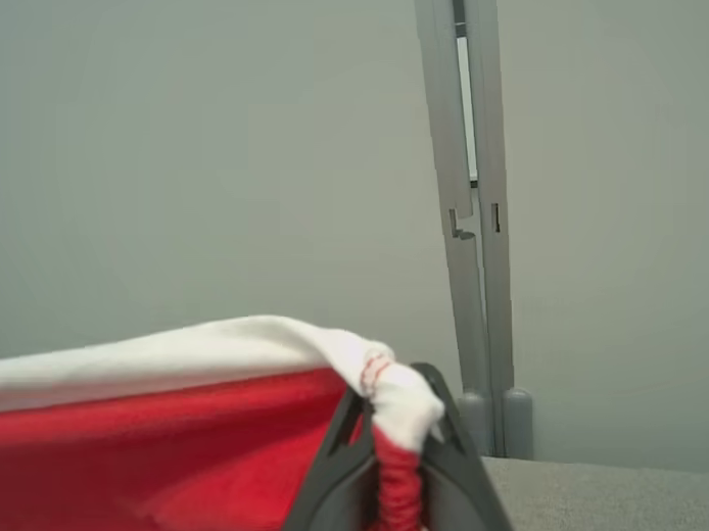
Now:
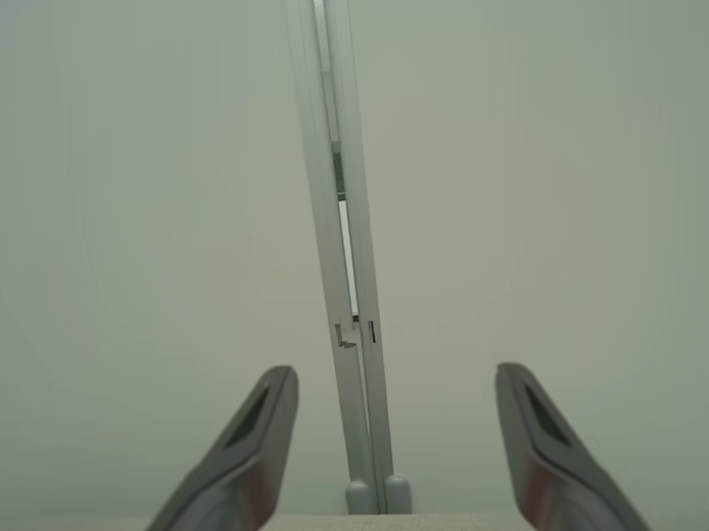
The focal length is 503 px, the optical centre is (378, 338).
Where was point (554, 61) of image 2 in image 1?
out of view
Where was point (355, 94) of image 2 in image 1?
out of view
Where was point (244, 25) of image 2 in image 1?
out of view
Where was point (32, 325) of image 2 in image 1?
[101, 205]
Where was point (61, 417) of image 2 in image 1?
[147, 305]
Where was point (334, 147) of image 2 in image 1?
out of view
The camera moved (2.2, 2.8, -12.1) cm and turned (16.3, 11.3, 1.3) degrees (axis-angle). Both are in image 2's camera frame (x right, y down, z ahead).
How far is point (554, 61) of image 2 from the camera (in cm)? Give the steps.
In image 1: out of view, so can't triangulate
Depth by eye ~ 48.1 cm
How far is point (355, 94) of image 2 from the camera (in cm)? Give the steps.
In image 1: out of view, so can't triangulate
Depth by eye ~ 49.8 cm
